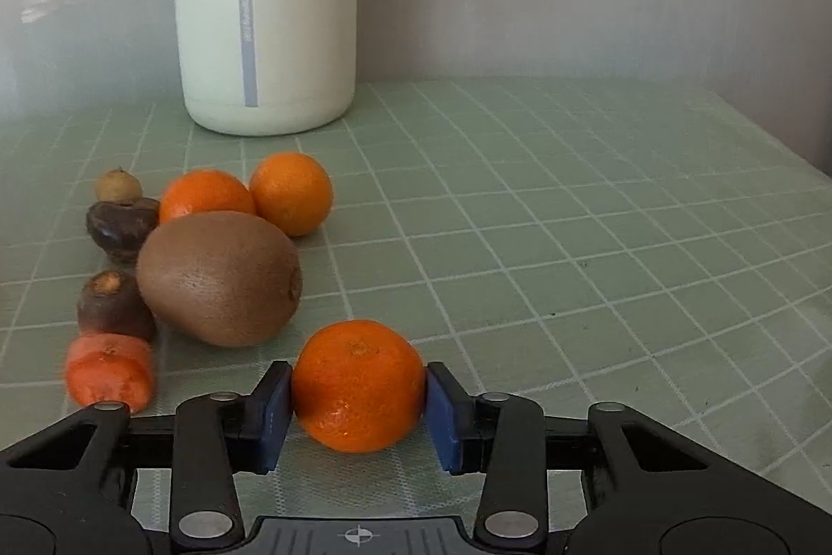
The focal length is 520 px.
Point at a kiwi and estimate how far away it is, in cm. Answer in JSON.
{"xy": [218, 274], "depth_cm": 16.2}
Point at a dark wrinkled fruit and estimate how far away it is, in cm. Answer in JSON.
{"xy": [121, 227], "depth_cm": 21.0}
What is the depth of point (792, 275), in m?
0.22
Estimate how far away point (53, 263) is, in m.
0.22
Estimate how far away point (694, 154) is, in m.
0.34
